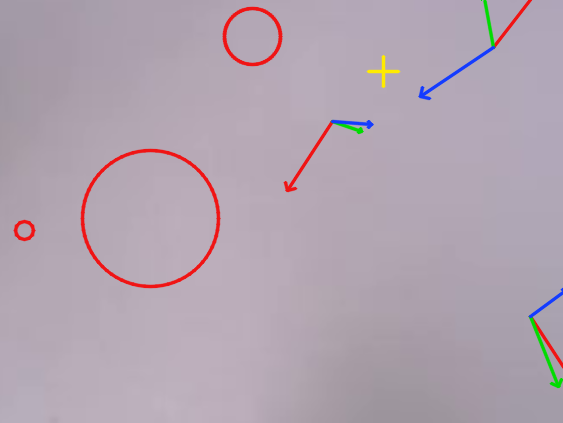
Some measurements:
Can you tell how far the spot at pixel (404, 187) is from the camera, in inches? Maybe 10.3 inches.
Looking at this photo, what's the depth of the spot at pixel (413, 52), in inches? Depth: 10.7 inches.
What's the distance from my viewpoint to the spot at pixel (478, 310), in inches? Approximately 9.8 inches.
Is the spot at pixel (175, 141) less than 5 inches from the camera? no
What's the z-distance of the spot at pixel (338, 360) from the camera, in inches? It's roughly 9.8 inches from the lens.
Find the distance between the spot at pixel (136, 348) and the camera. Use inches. It's roughly 10.2 inches from the lens.
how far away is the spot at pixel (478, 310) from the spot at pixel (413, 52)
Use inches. It comes to 4.0 inches.
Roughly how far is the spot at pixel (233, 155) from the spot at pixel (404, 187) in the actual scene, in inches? Somewhere around 2.6 inches.
